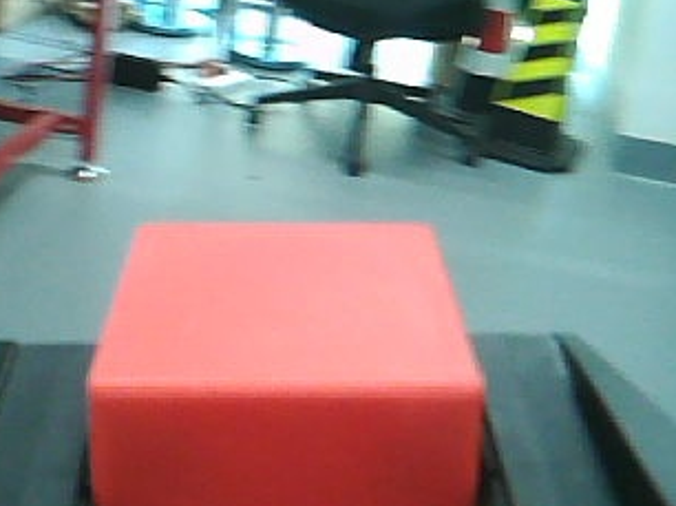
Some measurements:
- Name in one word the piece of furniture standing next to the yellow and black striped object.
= Chair
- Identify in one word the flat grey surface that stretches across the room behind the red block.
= Floor
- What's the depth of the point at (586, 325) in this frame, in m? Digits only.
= 2.29
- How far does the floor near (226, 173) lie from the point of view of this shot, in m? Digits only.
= 2.75
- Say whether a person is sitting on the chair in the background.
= No, nobody is visible on it.
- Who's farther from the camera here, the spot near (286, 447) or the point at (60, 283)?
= point at (60, 283)
